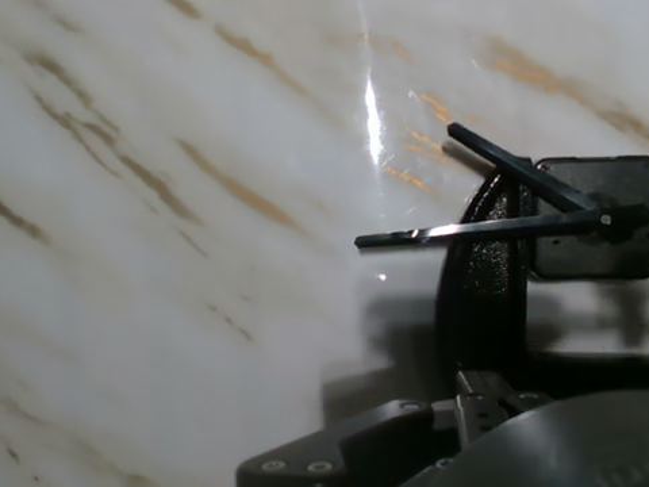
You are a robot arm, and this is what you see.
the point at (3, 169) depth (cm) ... 32.1
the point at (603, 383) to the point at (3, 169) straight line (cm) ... 31.3
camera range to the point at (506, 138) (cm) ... 29.4
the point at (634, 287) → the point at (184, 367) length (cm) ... 22.8
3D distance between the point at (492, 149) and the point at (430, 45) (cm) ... 6.8
